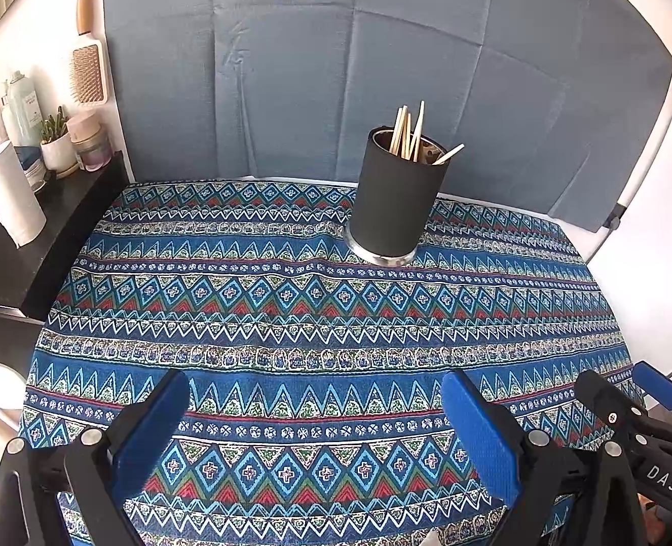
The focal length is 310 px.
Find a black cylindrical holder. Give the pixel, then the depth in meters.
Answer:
[391, 197], 0.373 meters

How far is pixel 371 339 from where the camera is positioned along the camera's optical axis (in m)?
0.362

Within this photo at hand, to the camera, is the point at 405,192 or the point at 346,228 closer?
the point at 405,192

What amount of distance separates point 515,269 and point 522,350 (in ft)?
0.559

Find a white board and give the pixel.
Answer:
(660, 258)

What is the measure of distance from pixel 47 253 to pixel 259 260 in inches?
11.93

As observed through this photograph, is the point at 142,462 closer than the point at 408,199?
Yes

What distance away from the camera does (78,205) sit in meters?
0.343

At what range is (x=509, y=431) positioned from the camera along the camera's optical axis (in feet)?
0.234

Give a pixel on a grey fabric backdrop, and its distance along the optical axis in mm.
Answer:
(340, 56), 379 mm

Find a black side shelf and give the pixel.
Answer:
[11,248]

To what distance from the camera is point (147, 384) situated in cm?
27.4

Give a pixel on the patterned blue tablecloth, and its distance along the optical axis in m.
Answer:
(295, 319), 0.361 m

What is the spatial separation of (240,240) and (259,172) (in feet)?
0.534

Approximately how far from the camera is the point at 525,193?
594 millimetres

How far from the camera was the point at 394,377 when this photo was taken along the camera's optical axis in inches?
13.16

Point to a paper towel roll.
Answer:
[13,192]

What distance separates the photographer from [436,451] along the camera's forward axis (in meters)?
0.280

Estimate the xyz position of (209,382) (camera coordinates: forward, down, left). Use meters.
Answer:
(0.293, 0.114, 0.131)

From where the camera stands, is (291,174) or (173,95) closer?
(173,95)

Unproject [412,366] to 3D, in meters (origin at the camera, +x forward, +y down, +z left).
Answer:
(0.346, 0.108, -0.090)

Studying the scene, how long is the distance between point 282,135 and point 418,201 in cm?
25.8

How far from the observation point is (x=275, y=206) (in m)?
0.494
